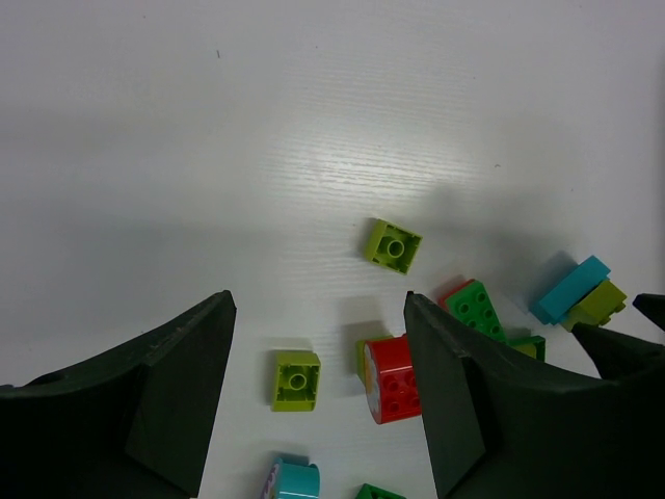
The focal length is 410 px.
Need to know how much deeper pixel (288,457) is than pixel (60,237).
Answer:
Around 7.3 centimetres.
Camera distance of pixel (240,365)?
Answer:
Around 30.7 centimetres.
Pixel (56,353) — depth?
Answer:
Around 27.4 centimetres.
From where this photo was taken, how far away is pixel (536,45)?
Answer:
Around 31.5 centimetres.
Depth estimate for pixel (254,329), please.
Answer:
Around 30.4 centimetres.
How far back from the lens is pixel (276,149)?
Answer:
Around 28.3 centimetres.
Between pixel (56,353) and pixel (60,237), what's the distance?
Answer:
Around 8.1 centimetres.
